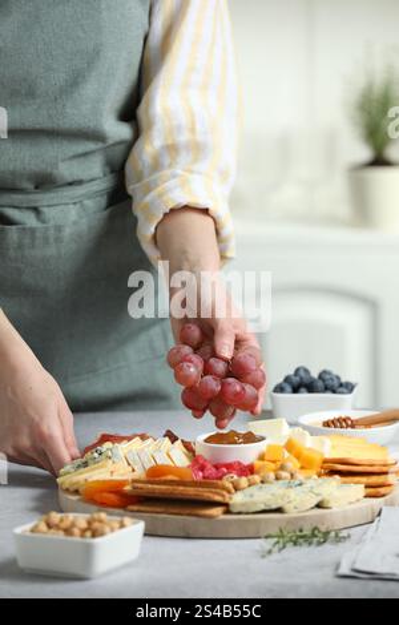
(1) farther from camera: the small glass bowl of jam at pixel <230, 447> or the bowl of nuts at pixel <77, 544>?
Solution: Farther: the small glass bowl of jam
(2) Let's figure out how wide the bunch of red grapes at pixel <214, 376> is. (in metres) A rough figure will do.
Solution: My estimate is 0.08 metres.
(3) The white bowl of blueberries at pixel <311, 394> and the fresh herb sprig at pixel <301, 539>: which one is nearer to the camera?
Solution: The fresh herb sprig is closer to the camera.
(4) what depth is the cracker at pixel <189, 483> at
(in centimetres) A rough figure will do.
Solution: Approximately 169 centimetres.
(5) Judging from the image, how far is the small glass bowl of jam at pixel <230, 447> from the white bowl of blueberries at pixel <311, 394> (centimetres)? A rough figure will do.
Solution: That's roughly 41 centimetres.
